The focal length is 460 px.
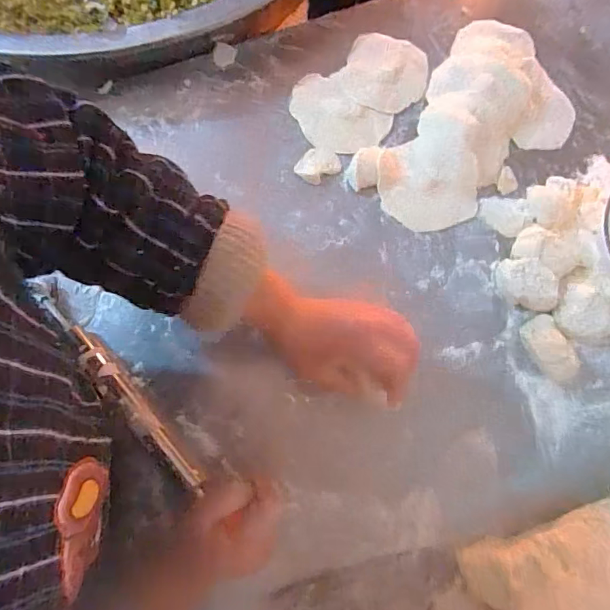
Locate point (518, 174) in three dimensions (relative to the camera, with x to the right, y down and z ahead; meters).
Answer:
(0.247, -0.151, 0.530)

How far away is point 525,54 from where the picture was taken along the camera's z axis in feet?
1.801

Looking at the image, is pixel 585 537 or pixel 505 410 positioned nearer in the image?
pixel 585 537

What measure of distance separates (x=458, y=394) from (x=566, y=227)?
217mm

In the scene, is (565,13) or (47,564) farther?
(565,13)

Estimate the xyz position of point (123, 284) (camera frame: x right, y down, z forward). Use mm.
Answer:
(-135, -15, 341)

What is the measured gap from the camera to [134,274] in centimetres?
33.0

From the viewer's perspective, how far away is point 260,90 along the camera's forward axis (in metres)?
0.543

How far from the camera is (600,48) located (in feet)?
1.955

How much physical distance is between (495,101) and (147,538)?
0.593 m

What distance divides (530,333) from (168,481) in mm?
395

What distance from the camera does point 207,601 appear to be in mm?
403

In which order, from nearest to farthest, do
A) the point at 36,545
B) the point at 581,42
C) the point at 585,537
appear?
the point at 36,545 → the point at 585,537 → the point at 581,42

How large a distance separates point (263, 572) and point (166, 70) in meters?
0.551

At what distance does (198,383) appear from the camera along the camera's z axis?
1.532ft

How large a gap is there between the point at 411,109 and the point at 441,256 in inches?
7.10

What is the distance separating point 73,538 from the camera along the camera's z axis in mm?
228

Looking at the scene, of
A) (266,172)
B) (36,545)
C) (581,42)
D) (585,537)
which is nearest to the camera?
(36,545)

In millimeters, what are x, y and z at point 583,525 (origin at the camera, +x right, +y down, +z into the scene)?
(242, 192, 399)

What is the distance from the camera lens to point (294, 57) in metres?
0.550

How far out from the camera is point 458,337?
48.4 cm

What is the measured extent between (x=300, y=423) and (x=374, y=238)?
215mm

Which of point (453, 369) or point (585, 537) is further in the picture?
point (453, 369)
